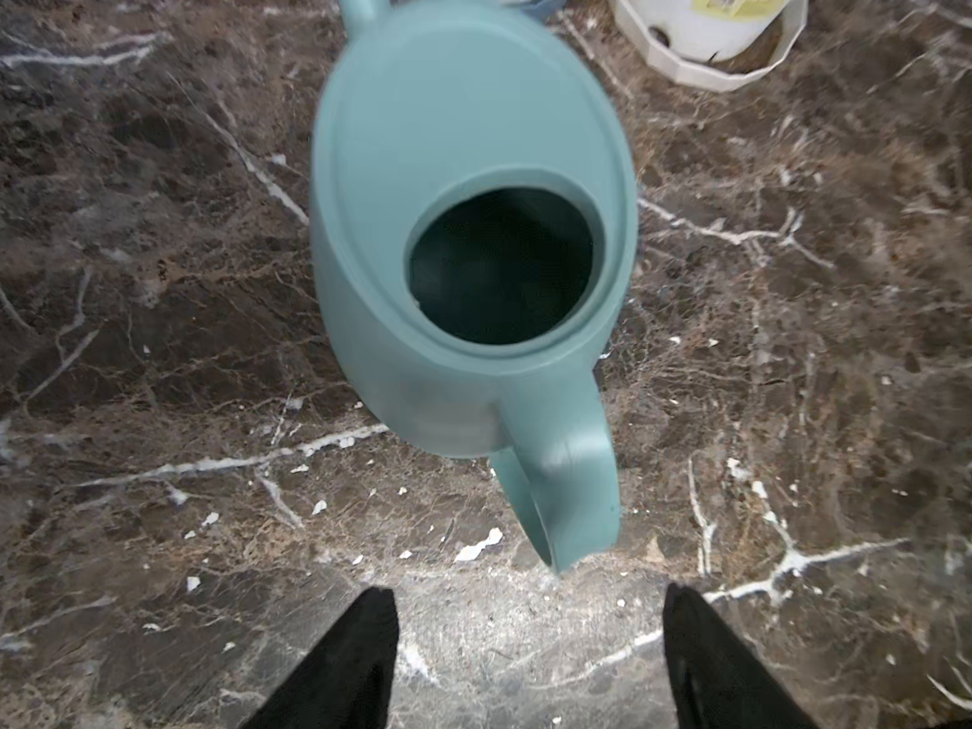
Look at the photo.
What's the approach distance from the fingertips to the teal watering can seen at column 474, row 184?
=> Close to 4.5cm.
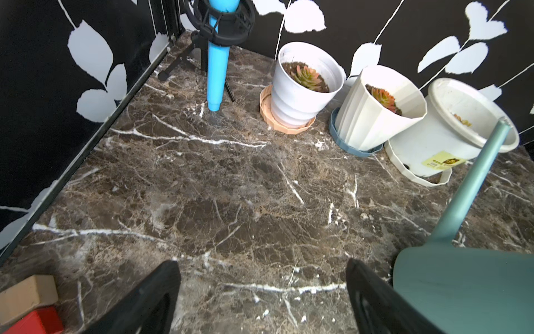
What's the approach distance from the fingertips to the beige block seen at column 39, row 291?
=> Close to 5.8cm.
